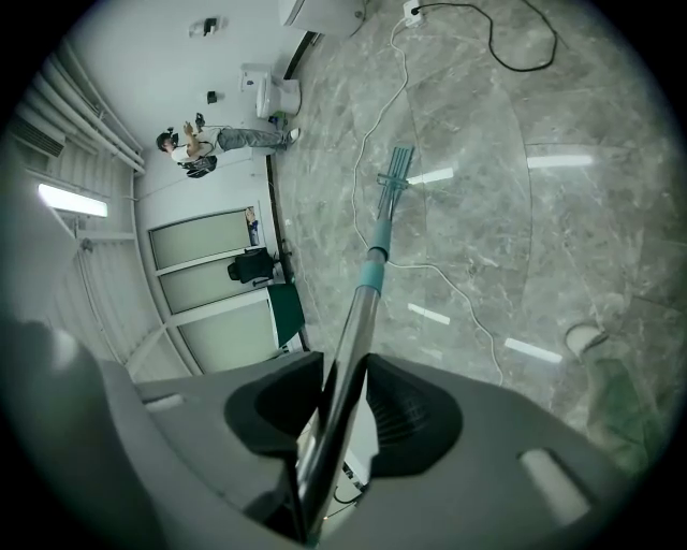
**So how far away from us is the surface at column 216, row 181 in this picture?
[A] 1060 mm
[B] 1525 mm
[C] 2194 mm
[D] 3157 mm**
[C] 2194 mm

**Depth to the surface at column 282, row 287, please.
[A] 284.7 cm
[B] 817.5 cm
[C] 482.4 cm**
[A] 284.7 cm

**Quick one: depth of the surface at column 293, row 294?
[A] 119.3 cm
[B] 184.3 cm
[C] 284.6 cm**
[C] 284.6 cm

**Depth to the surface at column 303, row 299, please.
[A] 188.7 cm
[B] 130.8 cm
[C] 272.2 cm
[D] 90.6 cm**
[C] 272.2 cm

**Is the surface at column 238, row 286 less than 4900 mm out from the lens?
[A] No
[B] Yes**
[B] Yes

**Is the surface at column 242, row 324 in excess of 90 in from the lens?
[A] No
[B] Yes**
[B] Yes

